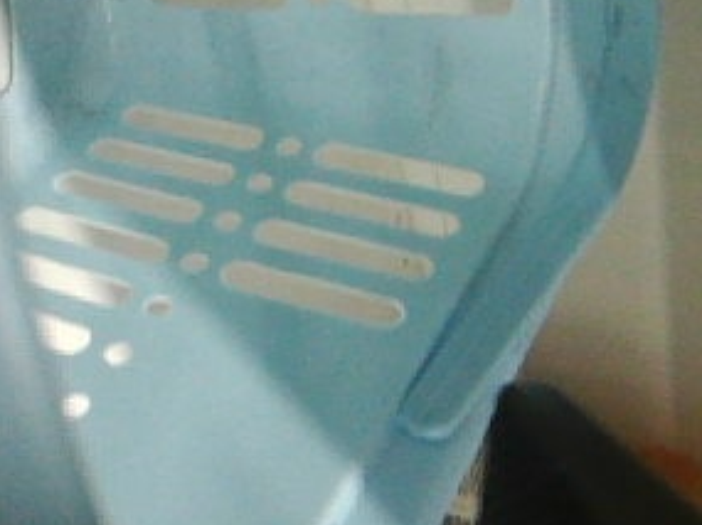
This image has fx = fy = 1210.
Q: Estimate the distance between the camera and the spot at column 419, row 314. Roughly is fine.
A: 0.28 meters.
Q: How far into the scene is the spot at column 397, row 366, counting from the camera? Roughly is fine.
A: 0.27 meters.
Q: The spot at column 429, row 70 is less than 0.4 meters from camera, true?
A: Yes.
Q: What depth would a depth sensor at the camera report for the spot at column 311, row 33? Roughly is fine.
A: 0.33 meters.
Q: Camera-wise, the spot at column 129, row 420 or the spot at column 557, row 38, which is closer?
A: The spot at column 129, row 420.
